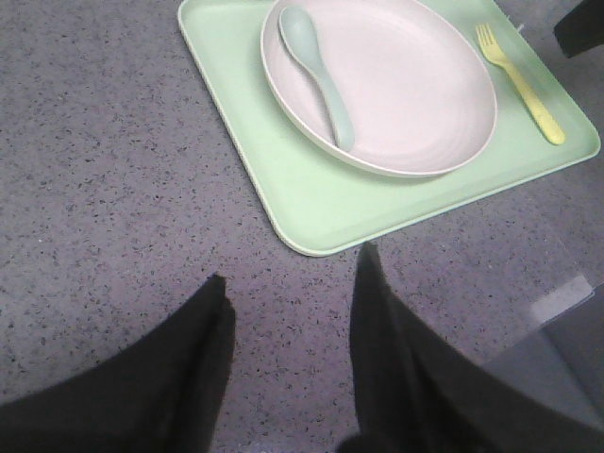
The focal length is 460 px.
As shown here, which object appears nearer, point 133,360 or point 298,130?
point 133,360

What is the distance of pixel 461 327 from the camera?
348 millimetres

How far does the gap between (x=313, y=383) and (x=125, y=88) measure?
0.261 metres

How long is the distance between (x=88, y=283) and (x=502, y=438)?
0.912 ft

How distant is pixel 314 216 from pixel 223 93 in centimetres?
13.0

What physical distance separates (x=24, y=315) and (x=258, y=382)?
0.467 ft

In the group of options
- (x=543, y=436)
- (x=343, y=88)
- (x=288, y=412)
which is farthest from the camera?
(x=343, y=88)

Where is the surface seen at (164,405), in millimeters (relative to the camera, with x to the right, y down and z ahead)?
(-21, 31, 72)

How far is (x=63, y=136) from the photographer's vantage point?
331 mm

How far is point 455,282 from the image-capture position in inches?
14.37

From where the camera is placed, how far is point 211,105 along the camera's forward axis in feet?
1.246

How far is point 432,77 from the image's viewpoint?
46.8 centimetres

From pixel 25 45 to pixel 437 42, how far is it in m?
0.372

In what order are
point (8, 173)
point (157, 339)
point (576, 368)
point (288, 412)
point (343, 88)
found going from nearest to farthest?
point (157, 339)
point (288, 412)
point (8, 173)
point (576, 368)
point (343, 88)

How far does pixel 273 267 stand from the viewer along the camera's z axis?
0.328 m

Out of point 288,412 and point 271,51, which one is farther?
point 271,51

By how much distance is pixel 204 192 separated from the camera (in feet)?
1.117

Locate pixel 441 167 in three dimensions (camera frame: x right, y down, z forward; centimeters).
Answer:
(11.7, -3.2, 39.1)

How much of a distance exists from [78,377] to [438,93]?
443 mm

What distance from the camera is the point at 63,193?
1.019 feet

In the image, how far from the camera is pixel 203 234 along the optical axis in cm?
32.4

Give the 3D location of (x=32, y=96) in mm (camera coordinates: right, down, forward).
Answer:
(-196, -79, 338)

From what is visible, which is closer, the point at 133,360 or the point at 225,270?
the point at 133,360
